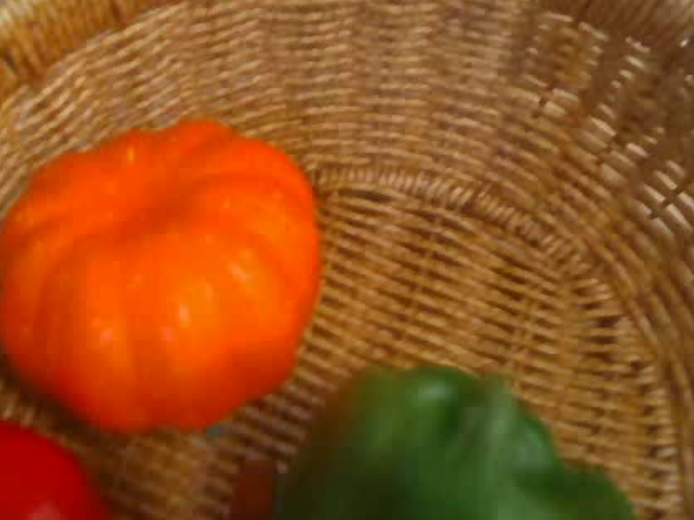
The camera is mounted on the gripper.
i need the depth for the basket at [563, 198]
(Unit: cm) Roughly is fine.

28

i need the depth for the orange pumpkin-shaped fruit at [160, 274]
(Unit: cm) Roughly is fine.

21

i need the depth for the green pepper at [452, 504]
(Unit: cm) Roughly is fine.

19

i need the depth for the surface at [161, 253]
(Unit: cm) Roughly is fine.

21

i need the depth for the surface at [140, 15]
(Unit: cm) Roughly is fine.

25

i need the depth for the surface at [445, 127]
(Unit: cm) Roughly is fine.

29

